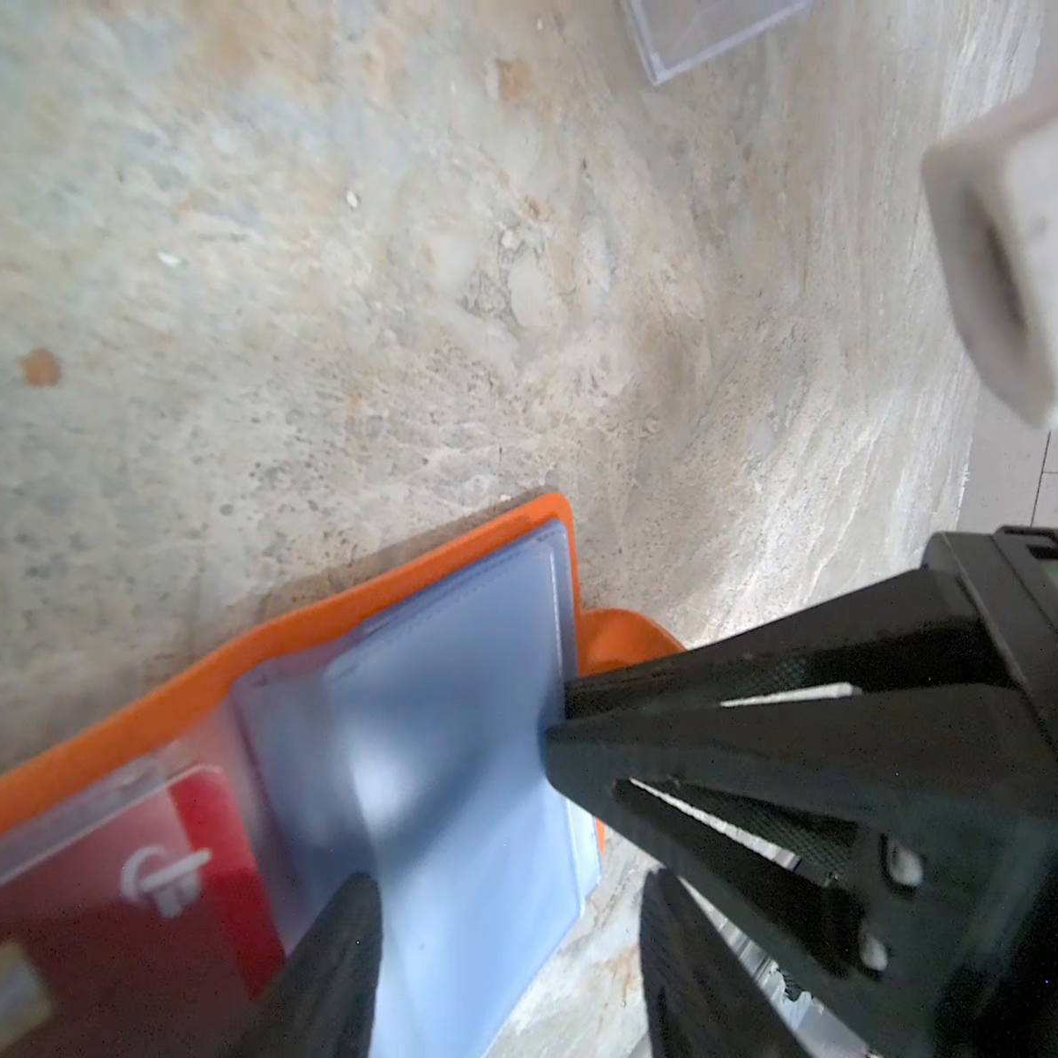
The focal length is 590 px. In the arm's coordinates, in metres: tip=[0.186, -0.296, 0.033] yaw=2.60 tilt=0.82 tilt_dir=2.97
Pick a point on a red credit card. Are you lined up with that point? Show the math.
Red credit card: pixel (118, 953)
Where the gripper would land, going straight down: (430, 851)
Offset right in the image ≈ -0.048 m
Offset up in the image ≈ 0.014 m (measured parallel to the ground, though from here the point appears below the landing spot)
Image right, in the arm's axes = (cos(yaw), sin(yaw)) = (cos(2.60), sin(2.60)) = (-0.857, 0.516)
Image up, in the arm's axes = (-sin(yaw), cos(yaw)) = (-0.516, -0.857)
Move = offset right × image right + offset up × image up = -0.048 × (-0.857, 0.516) + 0.014 × (-0.516, -0.857) = (0.034, -0.037) m
Target = tip + move = (0.186, -0.296) + (0.034, -0.037) = (0.220, -0.333) m
Length of the move = √(0.034² + (-0.037)²) = 0.050 m
Lined up (within 0.02 m)? 0.050 ≥ 0.02, so no
